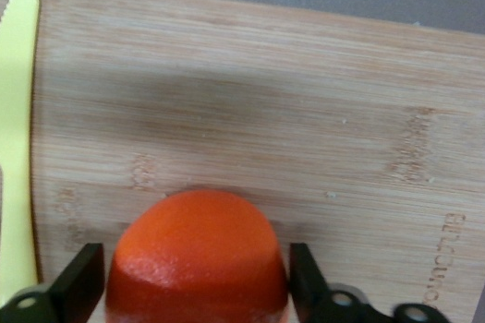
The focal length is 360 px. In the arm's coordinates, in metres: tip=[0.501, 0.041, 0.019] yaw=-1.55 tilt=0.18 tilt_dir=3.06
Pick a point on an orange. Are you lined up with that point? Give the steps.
Orange: at (192, 268)
Going straight down, the gripper lands at: (198, 239)
Error right in the image ≈ 0.002 m
Error up in the image ≈ 0.021 m, after correcting for the viewing angle (in raw pixels, the point is below the landing spot)
Image right, in the arm's axes = (cos(yaw), sin(yaw)) = (cos(-1.55), sin(-1.55)) = (0.021, -1.000)
Image up, in the arm's axes = (-sin(yaw), cos(yaw)) = (1.000, 0.021)
Move = error right × image right + error up × image up = 0.002 × (0.021, -1.000) + 0.021 × (1.000, 0.021) = (0.021, -0.002) m
New position = tip + move = (0.501, 0.041) + (0.021, -0.002) = (0.522, 0.039) m
Length of the move = √(0.021² + (-0.002)²) = 0.021 m
Lined up (within 0.02 m)? 0.021 ≥ 0.02, so no
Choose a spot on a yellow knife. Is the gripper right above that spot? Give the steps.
Yellow knife: at (14, 143)
Going straight down, the gripper lands at: (198, 239)
Error right in the image ≈ -0.081 m
Error up in the image ≈ 0.052 m
Image right, in the arm's axes = (cos(yaw), sin(yaw)) = (cos(-1.55), sin(-1.55)) = (0.021, -1.000)
Image up, in the arm's axes = (-sin(yaw), cos(yaw)) = (1.000, 0.021)
Move = error right × image right + error up × image up = -0.081 × (0.021, -1.000) + 0.052 × (1.000, 0.021) = (0.050, 0.082) m
New position = tip + move = (0.501, 0.041) + (0.050, 0.082) = (0.551, 0.123) m
Length of the move = √(0.050² + 0.082²) = 0.096 m
Lined up (within 0.02 m)? 0.096 ≥ 0.02, so no
